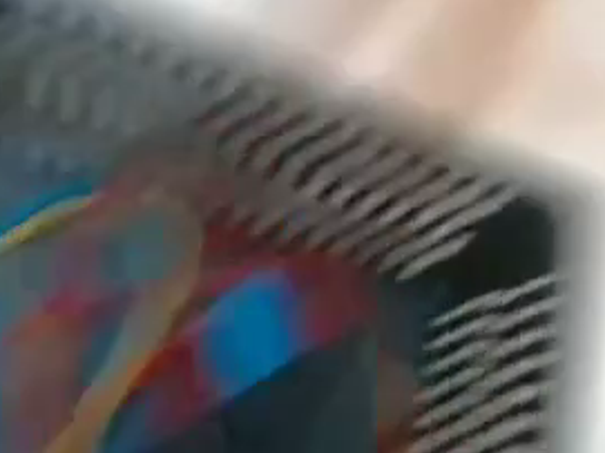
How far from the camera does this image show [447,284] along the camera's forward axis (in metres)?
0.198

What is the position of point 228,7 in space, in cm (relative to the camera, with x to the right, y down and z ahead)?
(-2.1, -6.6, 22.6)

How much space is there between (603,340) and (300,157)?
11.6 cm

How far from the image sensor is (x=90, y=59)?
16.3 cm

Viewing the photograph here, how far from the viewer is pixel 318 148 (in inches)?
6.63

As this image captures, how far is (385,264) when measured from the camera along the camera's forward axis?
19.6cm

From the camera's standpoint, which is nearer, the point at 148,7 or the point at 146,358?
the point at 146,358

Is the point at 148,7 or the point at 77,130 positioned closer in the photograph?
the point at 77,130

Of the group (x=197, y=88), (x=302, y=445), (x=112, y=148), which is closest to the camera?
(x=302, y=445)

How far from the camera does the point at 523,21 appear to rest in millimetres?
253

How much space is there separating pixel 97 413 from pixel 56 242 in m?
0.042

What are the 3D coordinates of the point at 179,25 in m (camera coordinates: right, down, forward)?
(-0.034, -0.058, 0.220)

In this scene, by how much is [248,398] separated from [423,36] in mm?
185

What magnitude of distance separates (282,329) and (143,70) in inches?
2.77

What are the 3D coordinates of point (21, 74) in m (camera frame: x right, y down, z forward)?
(-0.059, -0.033, 0.170)

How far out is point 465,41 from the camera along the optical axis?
9.58 inches

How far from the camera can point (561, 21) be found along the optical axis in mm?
258

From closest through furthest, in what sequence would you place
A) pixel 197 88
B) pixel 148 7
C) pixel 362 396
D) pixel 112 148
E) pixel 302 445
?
pixel 302 445 < pixel 362 396 < pixel 197 88 < pixel 112 148 < pixel 148 7

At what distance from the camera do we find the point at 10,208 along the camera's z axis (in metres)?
0.187

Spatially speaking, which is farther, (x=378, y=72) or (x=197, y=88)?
(x=378, y=72)

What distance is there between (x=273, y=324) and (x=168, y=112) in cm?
5.8

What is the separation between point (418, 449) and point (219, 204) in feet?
0.262

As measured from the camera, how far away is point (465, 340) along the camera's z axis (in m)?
0.184
